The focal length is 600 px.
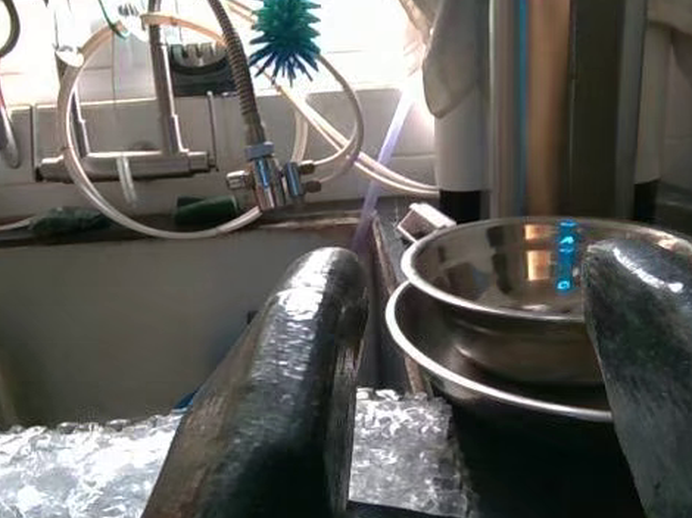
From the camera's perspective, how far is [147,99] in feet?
2.061

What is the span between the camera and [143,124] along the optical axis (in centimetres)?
63.4

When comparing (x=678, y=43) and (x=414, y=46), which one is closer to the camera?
(x=678, y=43)

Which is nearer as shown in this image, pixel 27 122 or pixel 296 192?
pixel 296 192

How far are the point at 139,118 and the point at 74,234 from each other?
0.140 m

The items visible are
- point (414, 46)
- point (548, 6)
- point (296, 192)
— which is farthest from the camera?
point (414, 46)

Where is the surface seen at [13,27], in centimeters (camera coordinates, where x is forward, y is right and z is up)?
(61.1, -34.1, 23.9)

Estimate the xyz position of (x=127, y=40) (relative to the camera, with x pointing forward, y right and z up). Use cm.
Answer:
(62.5, -23.2, 23.2)

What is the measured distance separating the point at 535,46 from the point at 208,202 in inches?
13.58

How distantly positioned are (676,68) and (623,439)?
20.32 inches

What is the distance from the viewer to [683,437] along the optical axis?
0.064 meters

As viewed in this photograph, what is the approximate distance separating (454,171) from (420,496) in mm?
378

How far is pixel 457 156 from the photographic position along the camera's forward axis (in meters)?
0.505

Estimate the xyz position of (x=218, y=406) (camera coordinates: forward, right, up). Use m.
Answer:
(0.061, -0.013, -0.015)

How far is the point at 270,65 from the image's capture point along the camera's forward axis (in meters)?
0.461

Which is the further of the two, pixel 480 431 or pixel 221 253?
pixel 221 253

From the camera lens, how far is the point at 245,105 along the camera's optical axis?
44.0cm

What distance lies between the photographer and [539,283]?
297 millimetres

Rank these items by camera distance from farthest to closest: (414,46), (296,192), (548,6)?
(414,46) → (296,192) → (548,6)

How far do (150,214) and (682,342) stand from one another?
0.617 metres

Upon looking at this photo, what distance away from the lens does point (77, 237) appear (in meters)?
0.610

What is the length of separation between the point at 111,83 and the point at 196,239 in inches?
8.04

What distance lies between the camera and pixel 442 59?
0.473 metres
